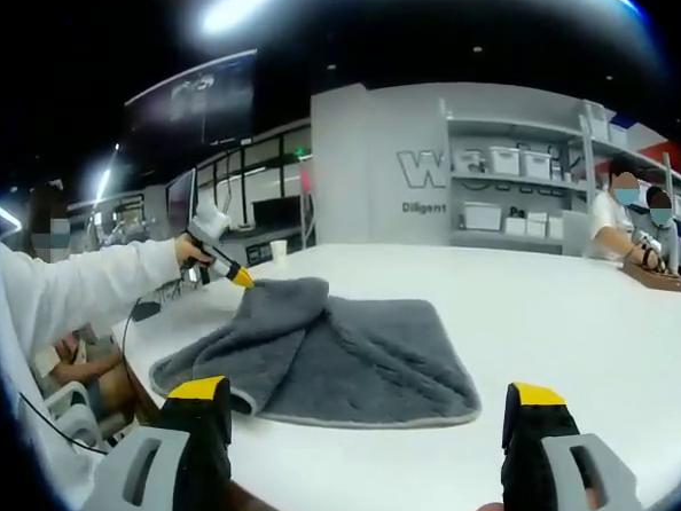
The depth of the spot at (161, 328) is 1.4 feet.
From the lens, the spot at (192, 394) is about 0.3 feet away.
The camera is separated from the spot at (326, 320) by 1.4 feet.
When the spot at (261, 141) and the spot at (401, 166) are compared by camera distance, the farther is the spot at (261, 141).
